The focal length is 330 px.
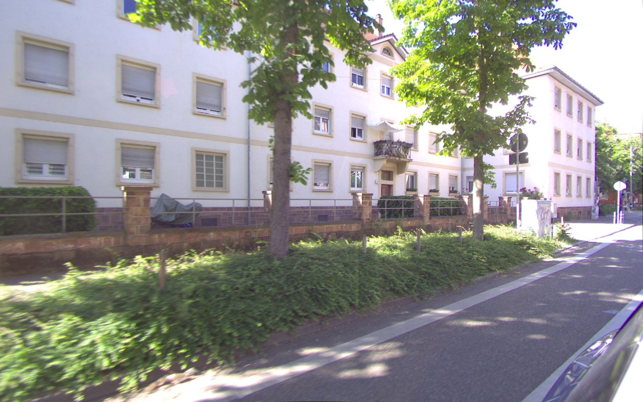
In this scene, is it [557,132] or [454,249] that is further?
[557,132]

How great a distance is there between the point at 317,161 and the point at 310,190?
165 centimetres

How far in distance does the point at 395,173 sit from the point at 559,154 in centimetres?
1248

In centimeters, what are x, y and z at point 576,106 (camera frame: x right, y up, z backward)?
(2036, 686, -2615)

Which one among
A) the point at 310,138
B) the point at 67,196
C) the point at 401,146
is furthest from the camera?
the point at 401,146

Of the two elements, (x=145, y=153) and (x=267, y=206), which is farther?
(x=145, y=153)

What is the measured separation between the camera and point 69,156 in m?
11.4

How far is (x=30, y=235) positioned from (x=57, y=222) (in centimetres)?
68

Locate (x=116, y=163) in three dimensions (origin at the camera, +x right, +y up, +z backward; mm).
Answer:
(-7403, 1185, -12274)

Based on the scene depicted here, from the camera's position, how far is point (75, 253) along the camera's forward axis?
6588 mm

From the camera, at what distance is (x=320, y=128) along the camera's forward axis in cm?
1831

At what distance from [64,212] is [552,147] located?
27033 millimetres

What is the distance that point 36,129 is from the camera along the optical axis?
35.7 ft

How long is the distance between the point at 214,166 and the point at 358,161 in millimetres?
8724

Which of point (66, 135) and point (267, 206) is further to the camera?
point (66, 135)

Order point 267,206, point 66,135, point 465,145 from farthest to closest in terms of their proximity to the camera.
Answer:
point 66,135 → point 267,206 → point 465,145

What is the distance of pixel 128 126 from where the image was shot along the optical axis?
12.5 meters

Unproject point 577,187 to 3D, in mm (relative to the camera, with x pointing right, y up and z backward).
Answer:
(20668, 712, -26428)

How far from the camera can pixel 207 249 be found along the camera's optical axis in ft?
26.9

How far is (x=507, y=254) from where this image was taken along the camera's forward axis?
312 inches

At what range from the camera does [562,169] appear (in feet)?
79.5

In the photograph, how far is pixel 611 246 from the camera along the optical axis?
11.2 meters

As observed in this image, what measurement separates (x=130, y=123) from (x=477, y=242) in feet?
40.6
